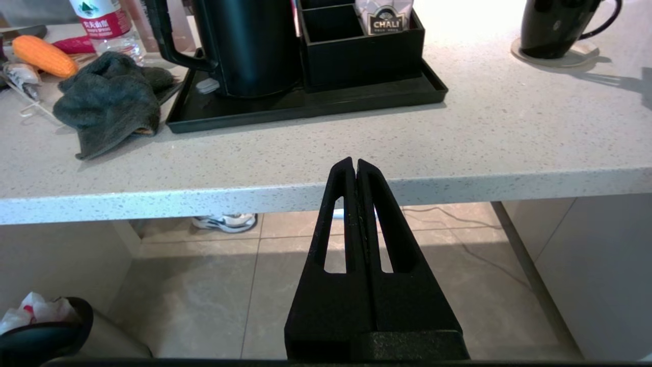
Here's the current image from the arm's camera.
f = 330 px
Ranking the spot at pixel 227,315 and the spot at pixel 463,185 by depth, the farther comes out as the spot at pixel 227,315.
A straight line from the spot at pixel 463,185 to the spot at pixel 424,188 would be 4.0 cm long.
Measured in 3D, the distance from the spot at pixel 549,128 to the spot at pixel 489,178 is 11.8 cm.
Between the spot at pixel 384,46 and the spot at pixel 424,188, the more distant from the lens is the spot at pixel 384,46.
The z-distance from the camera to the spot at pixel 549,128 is 37.7 cm.
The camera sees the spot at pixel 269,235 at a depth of 142.7 cm.
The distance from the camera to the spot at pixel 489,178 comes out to 33.1 cm.
